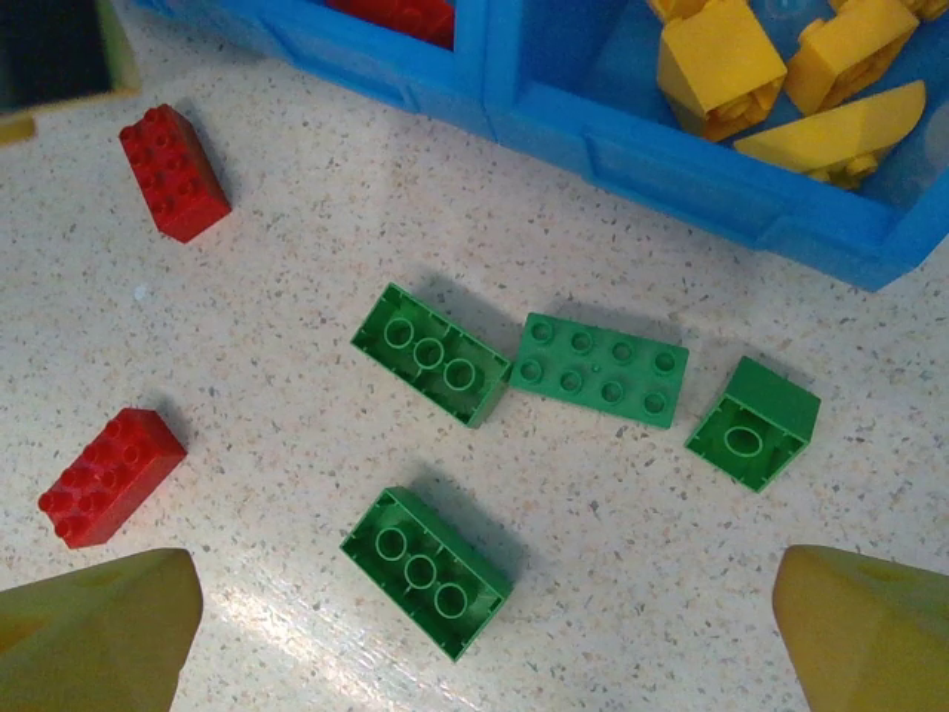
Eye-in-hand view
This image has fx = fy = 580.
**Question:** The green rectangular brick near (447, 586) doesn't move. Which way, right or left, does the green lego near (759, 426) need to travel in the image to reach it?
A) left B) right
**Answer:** A

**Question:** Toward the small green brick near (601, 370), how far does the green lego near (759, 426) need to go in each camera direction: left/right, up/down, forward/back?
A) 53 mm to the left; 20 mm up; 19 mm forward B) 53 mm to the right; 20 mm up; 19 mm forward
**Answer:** A

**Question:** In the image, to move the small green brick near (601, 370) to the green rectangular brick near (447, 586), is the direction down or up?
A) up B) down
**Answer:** B

